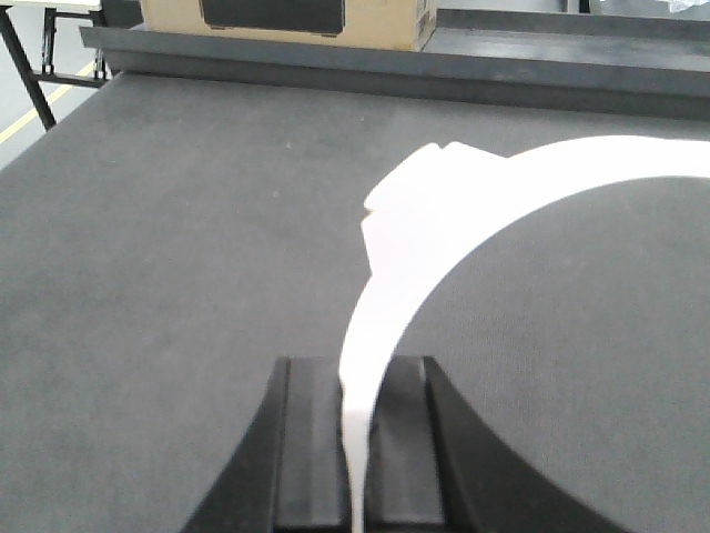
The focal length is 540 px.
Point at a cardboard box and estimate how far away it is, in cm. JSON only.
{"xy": [393, 24], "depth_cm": 85.6}
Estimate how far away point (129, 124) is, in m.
0.90
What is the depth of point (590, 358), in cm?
51.6
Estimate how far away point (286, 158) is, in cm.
80.6
